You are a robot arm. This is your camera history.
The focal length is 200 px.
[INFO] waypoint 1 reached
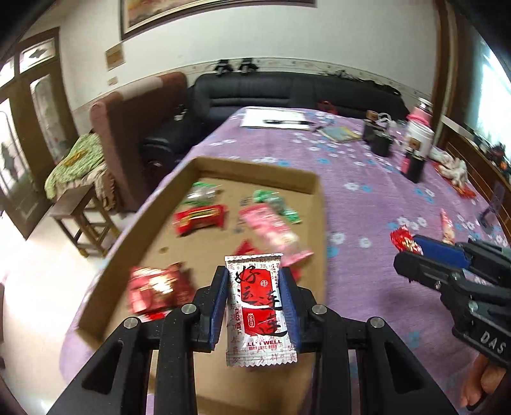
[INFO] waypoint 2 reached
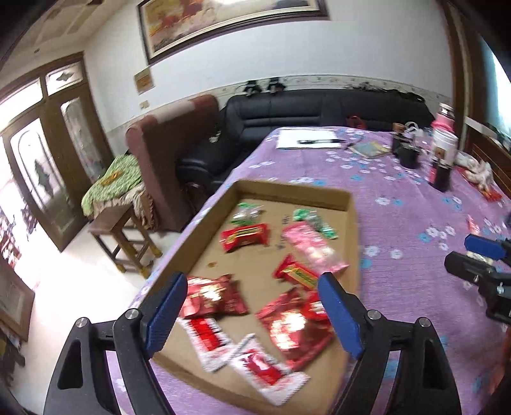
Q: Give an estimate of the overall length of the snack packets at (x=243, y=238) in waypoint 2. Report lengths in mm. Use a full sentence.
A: In real life, the snack packets at (x=243, y=238) in waypoint 2 is about 70 mm long.
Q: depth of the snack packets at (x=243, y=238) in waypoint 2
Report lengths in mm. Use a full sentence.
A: Relative to the camera, the snack packets at (x=243, y=238) in waypoint 2 sits at a depth of 261 mm.
